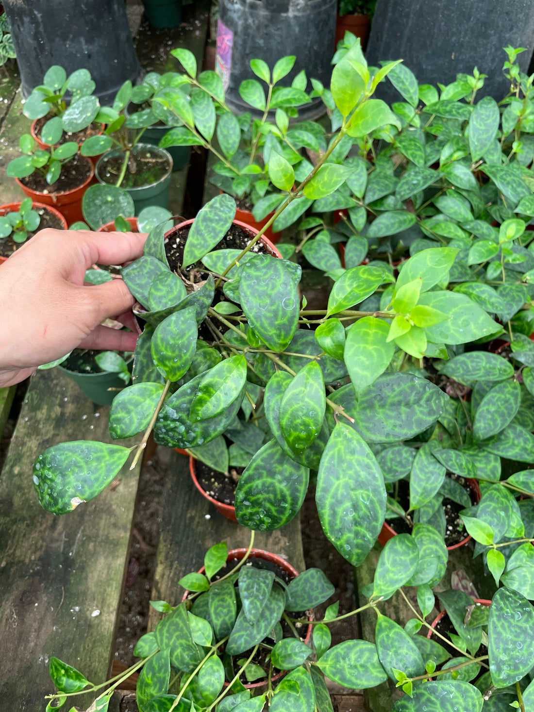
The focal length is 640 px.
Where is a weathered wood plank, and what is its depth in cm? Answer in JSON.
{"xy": [203, 533], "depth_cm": 60.0}
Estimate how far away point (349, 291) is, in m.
0.388
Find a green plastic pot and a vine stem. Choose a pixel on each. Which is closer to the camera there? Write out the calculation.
Green plastic pot: at (143, 190), depth ≈ 71.2 cm
Vine stem: at (285, 203), depth ≈ 40.2 cm
Comparison: 40.2 < 71.2
Closer: vine stem
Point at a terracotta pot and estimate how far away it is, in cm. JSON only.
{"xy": [281, 566], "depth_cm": 54.9}
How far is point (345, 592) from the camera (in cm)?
67.6
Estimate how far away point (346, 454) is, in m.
0.369
